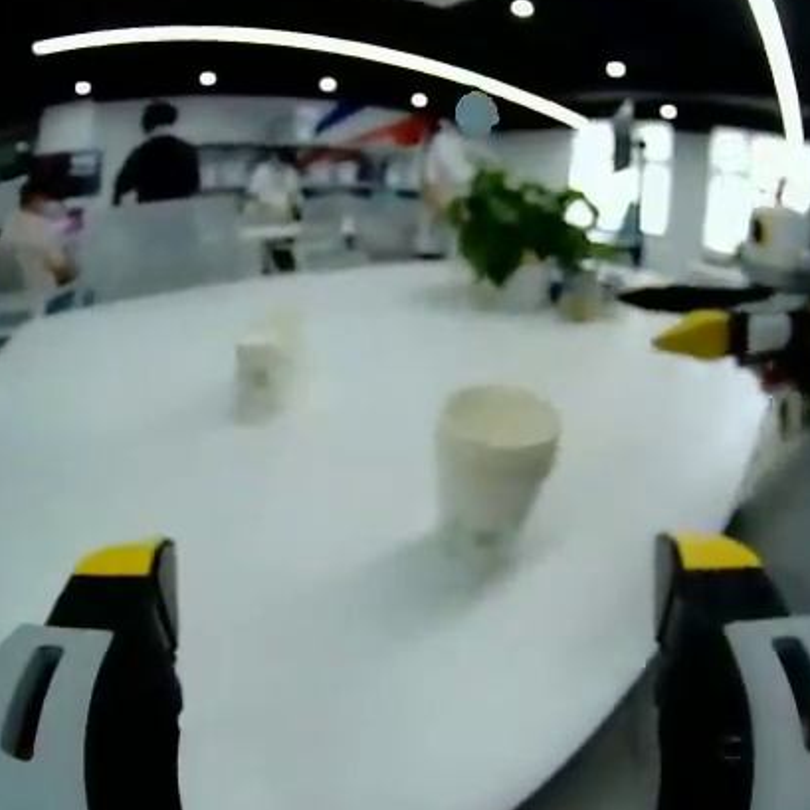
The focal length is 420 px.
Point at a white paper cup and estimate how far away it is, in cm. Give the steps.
Position in the image: (500, 430)
Opposite edges: (438, 467), (551, 467)
Apparent size = 551 - 438 = 113 px
Actual size ≈ 6.3 cm
Distance from the camera = focal length · actual size / apparent size = 420 · 6.3 / 113 = 23.4 cm
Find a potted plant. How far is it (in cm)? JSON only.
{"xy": [515, 236], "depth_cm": 79.3}
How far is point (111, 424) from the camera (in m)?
0.383
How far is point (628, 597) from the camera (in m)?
0.213
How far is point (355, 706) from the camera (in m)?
0.156
